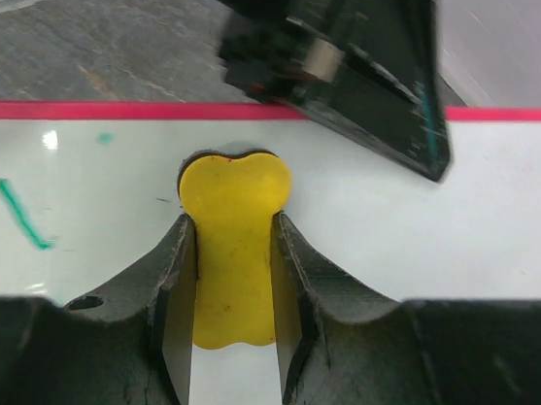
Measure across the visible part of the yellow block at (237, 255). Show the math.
Real span ≈ 6.3 cm
Edge pixels: (233, 158), (241, 341)
Span in the image = √((241 - 233)² + (341 - 158)²) = 183 px
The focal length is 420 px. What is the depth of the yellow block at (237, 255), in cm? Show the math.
Depth = focal length × real span / span in the image = 420 × 6.3 / 183 = 14.5 cm
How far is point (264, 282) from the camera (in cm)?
14.2
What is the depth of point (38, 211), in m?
0.15
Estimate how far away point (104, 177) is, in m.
0.15
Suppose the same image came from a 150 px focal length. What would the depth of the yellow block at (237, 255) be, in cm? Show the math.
Depth = focal length × real span / span in the image = 150 × 6.3 / 183 = 5.2 cm
